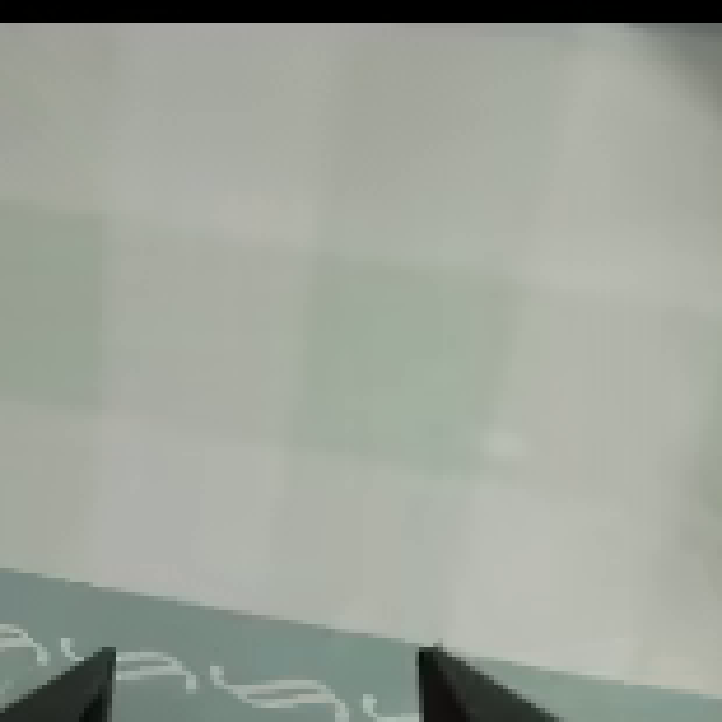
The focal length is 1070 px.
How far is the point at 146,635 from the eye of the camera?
0.252 metres

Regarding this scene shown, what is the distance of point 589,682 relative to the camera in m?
0.251

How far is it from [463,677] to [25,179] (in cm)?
13.1

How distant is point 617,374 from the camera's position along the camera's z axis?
228 mm

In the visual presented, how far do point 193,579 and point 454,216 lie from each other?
10.3 cm

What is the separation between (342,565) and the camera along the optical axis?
9.62 inches

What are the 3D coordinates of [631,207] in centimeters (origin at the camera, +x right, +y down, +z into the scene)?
(5.2, -2.9, 21.7)

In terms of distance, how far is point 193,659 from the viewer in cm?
25.3

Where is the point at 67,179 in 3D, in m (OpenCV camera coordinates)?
(-0.060, -0.037, 0.218)

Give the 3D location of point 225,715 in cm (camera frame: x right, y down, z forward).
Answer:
(-3.3, 8.8, 25.7)

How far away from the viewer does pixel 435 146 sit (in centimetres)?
21.4

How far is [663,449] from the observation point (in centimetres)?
23.3

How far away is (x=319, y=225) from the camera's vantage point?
0.721 ft

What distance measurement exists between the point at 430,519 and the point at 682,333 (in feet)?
0.214

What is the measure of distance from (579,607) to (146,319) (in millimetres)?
117

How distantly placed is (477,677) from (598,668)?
8.3 cm

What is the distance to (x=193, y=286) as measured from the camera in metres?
0.225

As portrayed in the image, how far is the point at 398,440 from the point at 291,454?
0.024 metres
